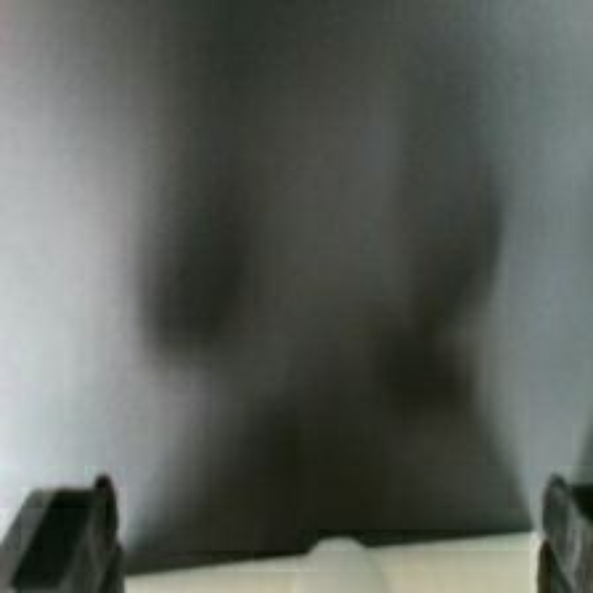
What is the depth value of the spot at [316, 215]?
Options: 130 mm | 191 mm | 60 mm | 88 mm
88 mm
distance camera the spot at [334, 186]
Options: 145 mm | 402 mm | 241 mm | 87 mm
87 mm
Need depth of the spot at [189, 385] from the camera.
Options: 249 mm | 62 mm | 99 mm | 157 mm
99 mm
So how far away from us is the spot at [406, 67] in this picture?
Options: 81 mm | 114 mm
81 mm
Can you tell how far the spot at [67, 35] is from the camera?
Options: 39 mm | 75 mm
75 mm
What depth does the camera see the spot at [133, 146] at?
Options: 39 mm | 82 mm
82 mm
